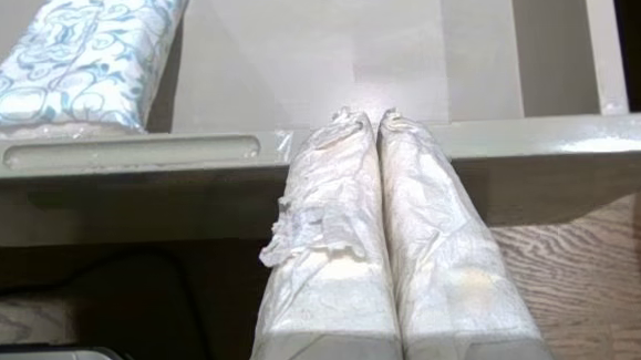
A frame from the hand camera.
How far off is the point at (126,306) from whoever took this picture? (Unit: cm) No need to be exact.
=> 90
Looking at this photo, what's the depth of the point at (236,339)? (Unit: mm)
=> 885
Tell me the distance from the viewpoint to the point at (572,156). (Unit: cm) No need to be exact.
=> 34
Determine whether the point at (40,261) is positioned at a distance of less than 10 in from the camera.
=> no
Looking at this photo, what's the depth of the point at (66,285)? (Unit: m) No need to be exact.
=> 0.91
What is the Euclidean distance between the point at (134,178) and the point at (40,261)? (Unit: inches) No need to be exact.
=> 25
